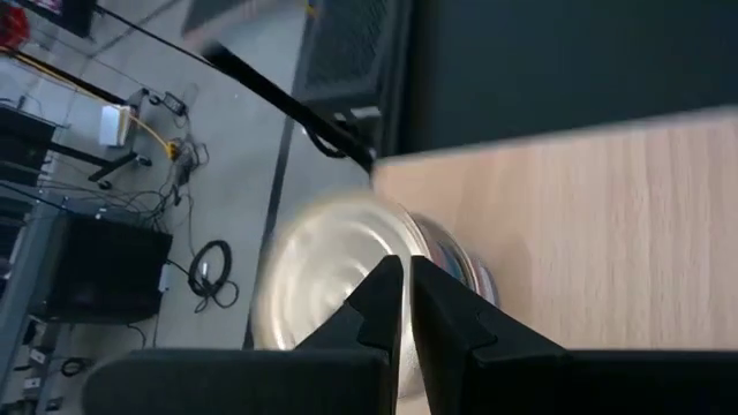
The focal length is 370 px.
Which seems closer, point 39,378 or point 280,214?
point 280,214

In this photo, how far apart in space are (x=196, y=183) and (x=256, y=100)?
1.937 feet

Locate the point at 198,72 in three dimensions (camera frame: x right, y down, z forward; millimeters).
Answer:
(-1150, -924, 2465)

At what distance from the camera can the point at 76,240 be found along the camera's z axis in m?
1.739

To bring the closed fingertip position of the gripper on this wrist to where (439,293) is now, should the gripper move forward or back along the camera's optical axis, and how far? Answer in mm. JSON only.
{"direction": "back", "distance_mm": 30}

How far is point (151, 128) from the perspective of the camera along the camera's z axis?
2.619 metres

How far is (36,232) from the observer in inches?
69.48

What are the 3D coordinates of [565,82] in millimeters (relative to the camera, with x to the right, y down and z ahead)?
(128, -85, 246)

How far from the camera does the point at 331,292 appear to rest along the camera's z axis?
0.484 feet

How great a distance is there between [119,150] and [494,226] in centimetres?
304.5

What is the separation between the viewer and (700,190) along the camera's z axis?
0.156m

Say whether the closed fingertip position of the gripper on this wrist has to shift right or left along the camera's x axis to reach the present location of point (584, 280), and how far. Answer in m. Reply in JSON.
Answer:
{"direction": "right", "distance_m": 0.088}

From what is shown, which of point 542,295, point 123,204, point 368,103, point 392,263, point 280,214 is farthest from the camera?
point 123,204

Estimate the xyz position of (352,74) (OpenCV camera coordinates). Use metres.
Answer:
(-0.042, -0.290, 0.791)

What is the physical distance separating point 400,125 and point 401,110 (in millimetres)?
14

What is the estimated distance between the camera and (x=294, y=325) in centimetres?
15.2

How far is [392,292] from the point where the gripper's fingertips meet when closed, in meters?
0.030

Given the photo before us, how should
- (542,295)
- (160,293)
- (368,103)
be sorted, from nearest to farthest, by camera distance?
(542,295) < (368,103) < (160,293)

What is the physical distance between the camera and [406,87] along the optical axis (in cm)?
31.2

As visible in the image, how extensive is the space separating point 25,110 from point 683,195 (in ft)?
13.659

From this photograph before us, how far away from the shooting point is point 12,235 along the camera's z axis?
6.893ft

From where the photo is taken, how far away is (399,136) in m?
0.297

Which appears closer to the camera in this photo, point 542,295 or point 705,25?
point 542,295

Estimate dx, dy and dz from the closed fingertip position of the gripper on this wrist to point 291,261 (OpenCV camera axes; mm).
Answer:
(-45, 2, 51)

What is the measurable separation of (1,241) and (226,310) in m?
1.481

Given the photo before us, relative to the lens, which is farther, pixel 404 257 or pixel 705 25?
pixel 705 25

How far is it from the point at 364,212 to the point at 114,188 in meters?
3.160
